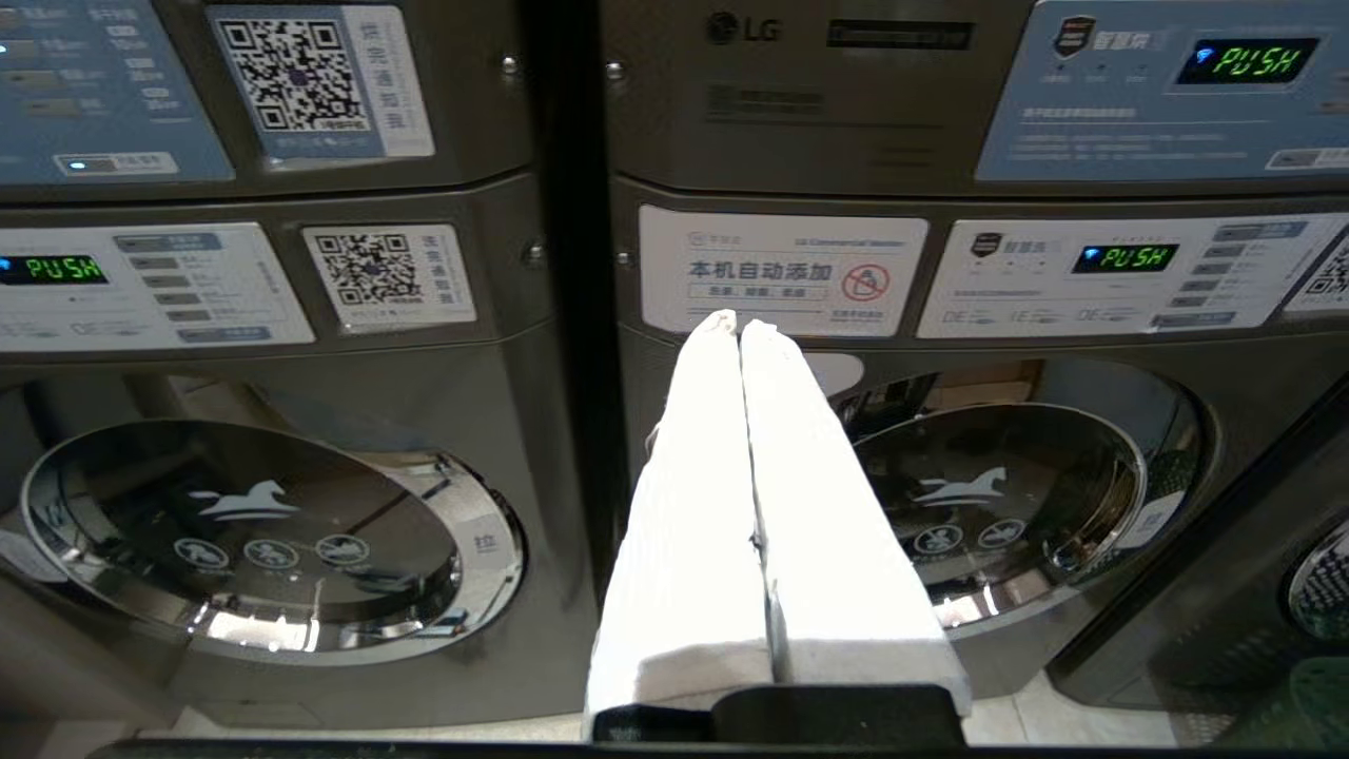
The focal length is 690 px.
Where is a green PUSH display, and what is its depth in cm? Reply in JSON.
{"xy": [1123, 258], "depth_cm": 47.9}
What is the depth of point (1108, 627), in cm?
102.3
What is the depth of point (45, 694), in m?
1.019
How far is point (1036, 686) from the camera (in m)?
1.176
